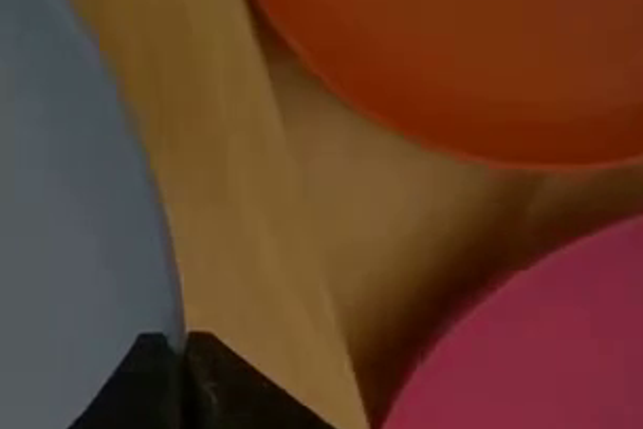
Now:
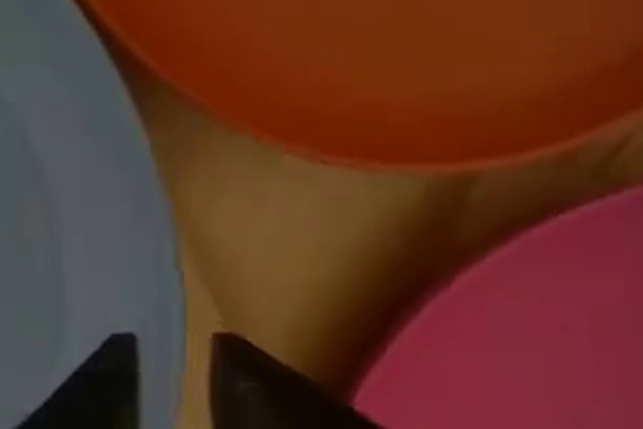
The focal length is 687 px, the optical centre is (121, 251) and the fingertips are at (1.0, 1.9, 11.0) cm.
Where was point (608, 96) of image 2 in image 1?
out of view
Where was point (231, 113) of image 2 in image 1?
[352, 91]
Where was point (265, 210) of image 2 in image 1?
[353, 190]
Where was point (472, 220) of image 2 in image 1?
[535, 218]
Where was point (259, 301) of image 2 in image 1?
[331, 280]
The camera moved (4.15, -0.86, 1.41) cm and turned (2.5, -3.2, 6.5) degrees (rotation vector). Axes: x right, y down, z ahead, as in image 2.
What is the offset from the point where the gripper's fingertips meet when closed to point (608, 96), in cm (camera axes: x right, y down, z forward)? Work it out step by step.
Same point in image 1: out of view, so can't triangulate
Depth ≈ 17.7 cm
Right of the camera ≈ 12.7 cm
Down from the camera ≈ -4.1 cm
Offset = (right, down, depth) - fingertips = (12.7, -4.1, 17.7) - (1.0, 1.9, 11.0) = (11.7, -6.0, 6.7) cm
Between the fingers? no
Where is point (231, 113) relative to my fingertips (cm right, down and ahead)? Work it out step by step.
Same point in image 1: (352, 91)
Lens distortion: small
Without the rotation = (352, 91) rotated by (-2.5, 3.2, -6.5) degrees = (375, 92)
Parallax in x = 375 - 231 = 144 px
Pixels from centre = 375 - 121 = 254 px
Depth = (focal length · move right - pixels from centre · move ahead) / parallax = (687 · 4.15 - 254 · 1.41) / 144 = (2851.05 - 358.14) / 144 = 2492.91 / 144 = 17.3 cm
Right of the camera = (x - centre x) · depth / focal length = (231 - 121) · 17.3 / 687 = 2.8 cm
Down from the camera = (y - centre y) · depth / focal length = (113 - 251) · 17.3 / 687 = -3.5 cm
Offset = (right, down, depth) - fingertips = (2.8, -3.5, 17.3) - (1.0, 1.9, 11.0) = (1.8, -5.4, 6.3) cm
Between the fingers? no
